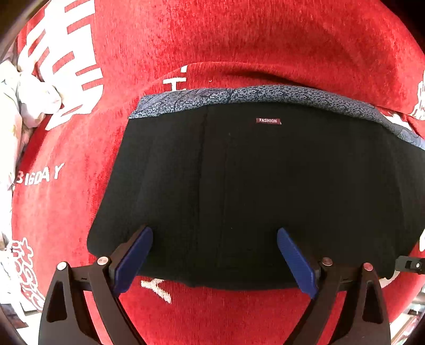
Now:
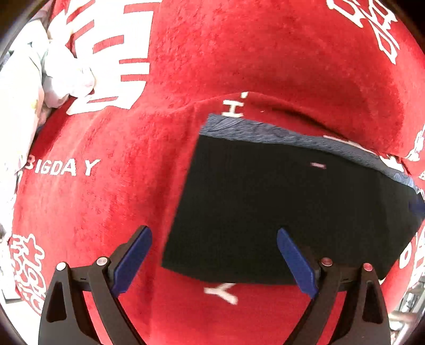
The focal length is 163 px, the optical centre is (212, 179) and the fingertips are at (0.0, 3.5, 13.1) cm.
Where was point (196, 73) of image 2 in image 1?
[142, 64]
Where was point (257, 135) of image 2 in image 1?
[182, 102]
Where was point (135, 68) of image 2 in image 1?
[90, 76]
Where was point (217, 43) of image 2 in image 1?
[150, 28]
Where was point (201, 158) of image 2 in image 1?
[127, 142]
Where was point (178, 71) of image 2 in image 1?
[126, 66]
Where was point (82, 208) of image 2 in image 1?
[54, 208]
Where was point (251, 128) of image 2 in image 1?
[178, 97]
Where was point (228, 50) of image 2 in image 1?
[161, 32]
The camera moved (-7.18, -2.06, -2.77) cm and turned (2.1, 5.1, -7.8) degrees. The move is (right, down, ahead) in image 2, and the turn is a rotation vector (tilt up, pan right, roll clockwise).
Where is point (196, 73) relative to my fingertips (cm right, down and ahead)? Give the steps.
Match in image 1: (142, 64)
Lens distortion: too large to triangulate
Depth ≈ 20.1 cm
Right of the camera ≈ -2.3 cm
Down from the camera ≈ -15.5 cm
From the fingertips = (right, down, depth) - fingertips = (-2.3, -15.5, 20.1) - (0.0, 3.5, 13.1) = (-2.3, -19.0, 7.0) cm
Would the fingertips close on that exact spot? no
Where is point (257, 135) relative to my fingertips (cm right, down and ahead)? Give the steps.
Match in image 1: (182, 102)
Lens distortion: small
Without the rotation = (182, 102) rotated by (-2.1, -5.1, 7.8) degrees = (178, 104)
Disparity in x = 178 - 257 = -79 px
Pixels from centre = 178 - 212 = -34 px
Depth = (focal length × move right - pixels from centre × move ahead) / disparity = (163 × (-7.18) - (-34) × (-2.77)) / (-79) = (-1170.34 - 94.18) / (-79) = -1264.52 / (-79) = 16.0 cm
Right of the camera ≈ 4.7 cm
Down from the camera ≈ -4.5 cm
From the fingertips = (right, down, depth) - fingertips = (4.7, -4.5, 16.0) - (0.0, 3.5, 13.1) = (4.7, -8.0, 2.9) cm
Would the fingertips close on that exact spot? no
